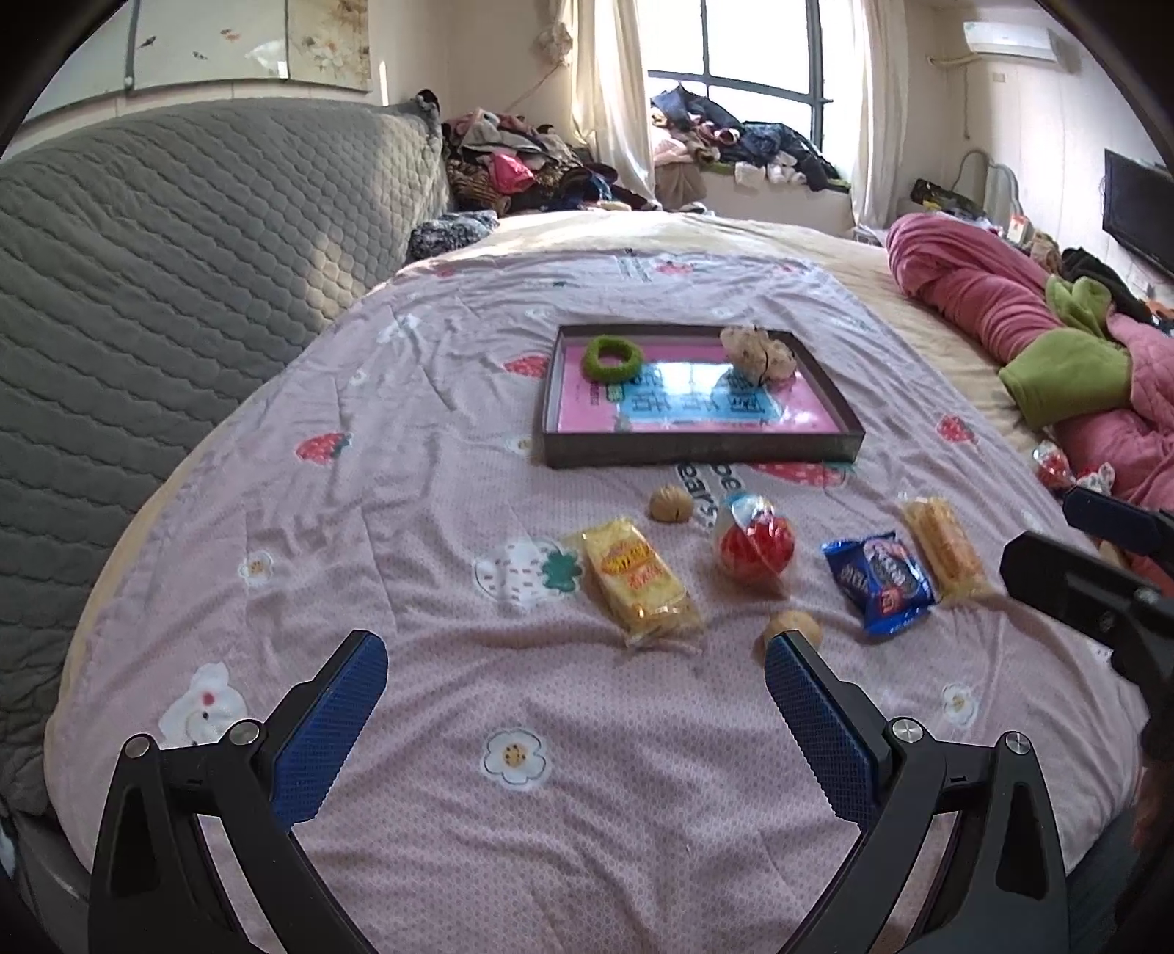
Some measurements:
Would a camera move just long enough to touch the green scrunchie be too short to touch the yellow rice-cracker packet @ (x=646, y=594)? no
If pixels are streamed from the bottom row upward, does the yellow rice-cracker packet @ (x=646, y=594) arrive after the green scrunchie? no
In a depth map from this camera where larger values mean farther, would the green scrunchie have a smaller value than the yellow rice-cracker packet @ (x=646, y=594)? no
